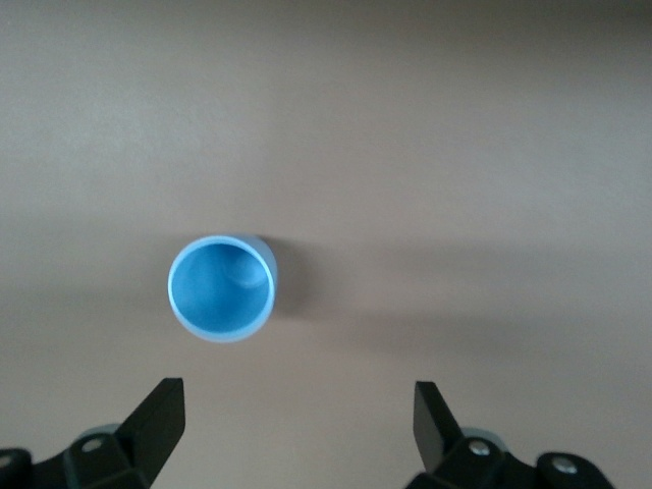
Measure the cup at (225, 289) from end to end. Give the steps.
True size ~ 8.1 cm
Edges: (168, 289), (276, 289)
Size in pixels = 276 - 168 = 108 px
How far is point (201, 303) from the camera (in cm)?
33.2
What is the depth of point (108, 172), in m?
0.383
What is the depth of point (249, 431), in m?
0.423
